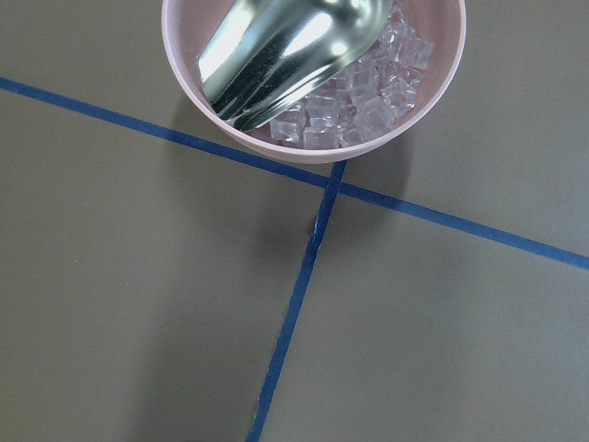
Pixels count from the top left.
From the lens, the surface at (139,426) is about 32.2 cm away.
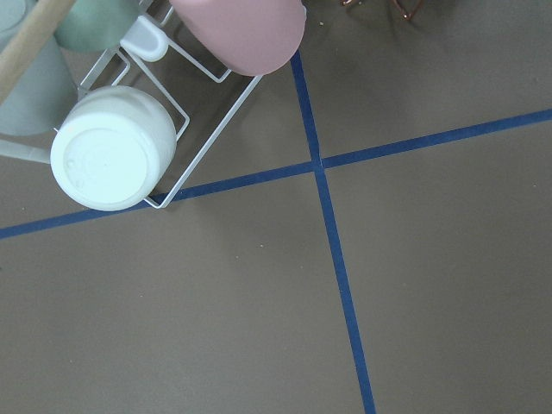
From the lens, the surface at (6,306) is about 39.6 cm away.
